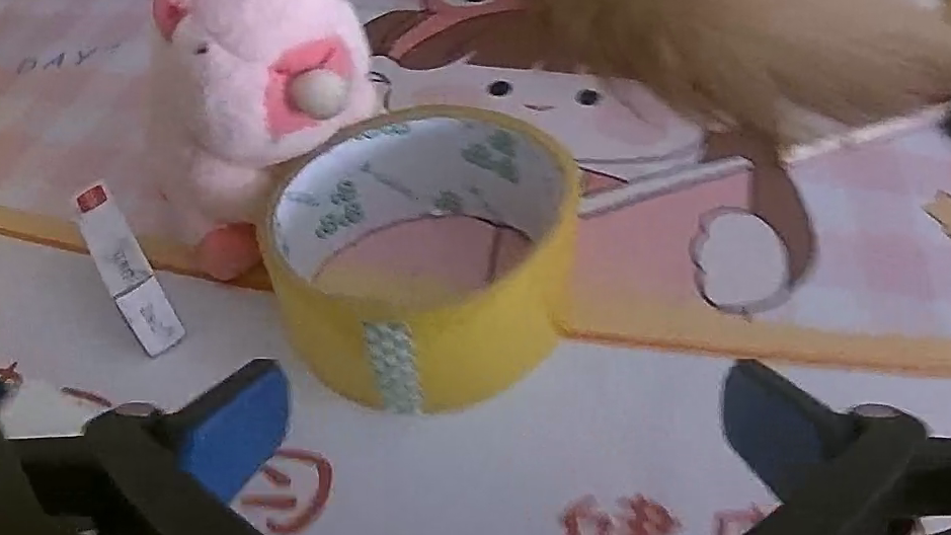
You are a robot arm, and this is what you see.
Turn this picture upside down. Is the yellow tape roll then on the left or right of the pink plush pig?
Left
Which of the yellow tape roll or the pink plush pig has the larger y coordinate if y increases upward in the image?
The pink plush pig
To remove the pink plush pig from the shot by discarding one half, right or left, which half goes?
Left
In a Cartesian frame with y pointing up over the image, would subtracting the y of the yellow tape roll from the y of the pink plush pig give a positive or negative number?
Positive
